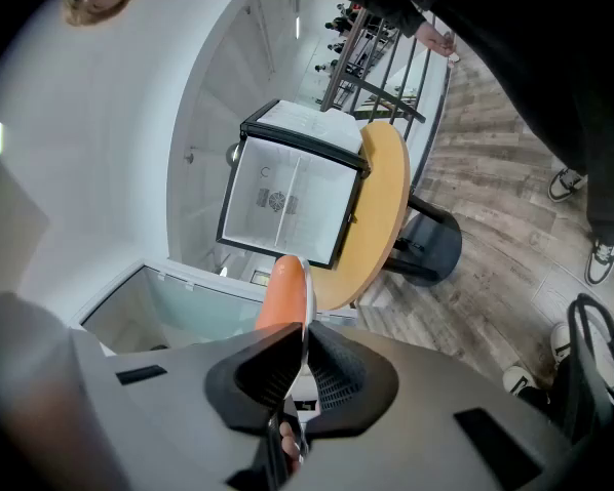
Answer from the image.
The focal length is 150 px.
**Question:** Estimate depth: the point at (281,290). Reply in plain English.
**Answer:** 12.5 centimeters.

**Question:** How far off is point (206,278) from whoever took this picture? Reply in plain English.
**Answer:** Point (206,278) sits about 130.9 centimeters away.

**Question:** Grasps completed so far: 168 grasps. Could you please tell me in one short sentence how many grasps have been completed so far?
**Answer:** So far, 168 grasps have been completed.

**Question:** how far away is point (196,295) from the camera in this shot
Reply in plain English.
**Answer:** 131.7 centimeters from the camera.

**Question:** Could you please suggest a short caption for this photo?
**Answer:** Gripper working near a round table

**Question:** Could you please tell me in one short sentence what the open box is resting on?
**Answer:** The open box is resting on a round wooden tabletop.

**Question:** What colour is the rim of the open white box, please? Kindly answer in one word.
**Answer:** Black

**Question:** How far away from the viewer does point (315,342) sit? Reply in plain English.
**Answer:** Somewhere near 9.1 centimeters.

